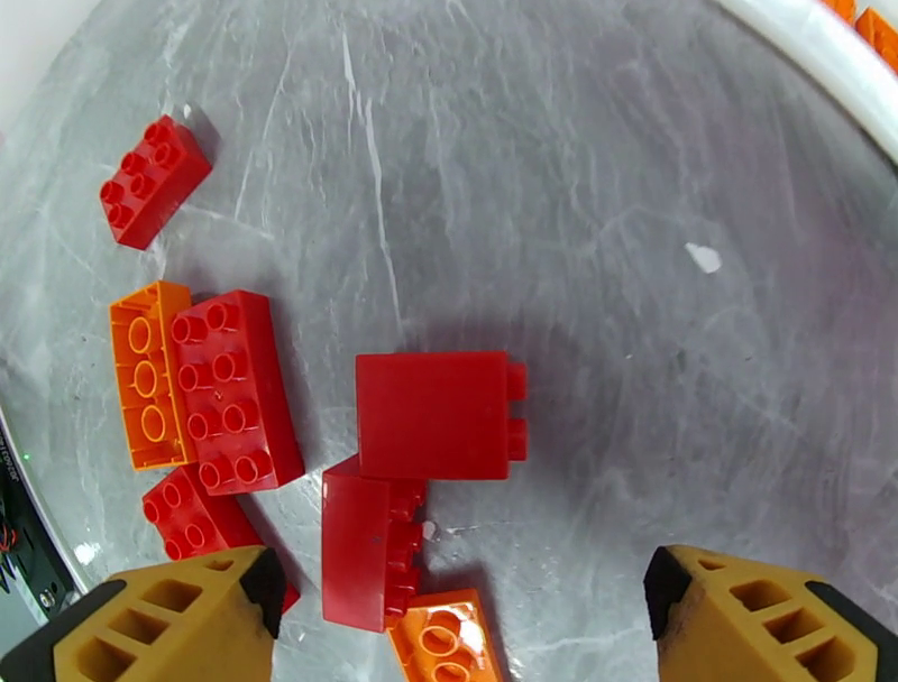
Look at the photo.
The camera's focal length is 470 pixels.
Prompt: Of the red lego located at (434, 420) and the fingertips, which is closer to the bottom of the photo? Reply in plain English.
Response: The fingertips are nearer the bottom of the photo than the red lego located at (434, 420).

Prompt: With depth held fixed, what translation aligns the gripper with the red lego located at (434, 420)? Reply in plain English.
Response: Approximately 0.3 inches to the left and 0.6 inches up.

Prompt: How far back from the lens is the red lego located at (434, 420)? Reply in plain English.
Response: The red lego located at (434, 420) sits about 4.5 inches away.

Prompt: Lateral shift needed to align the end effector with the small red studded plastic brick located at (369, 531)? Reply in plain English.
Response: 1.0 inches to the left, approximately.

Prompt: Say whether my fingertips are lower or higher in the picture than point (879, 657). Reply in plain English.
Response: The fingertips are higher in the picture.

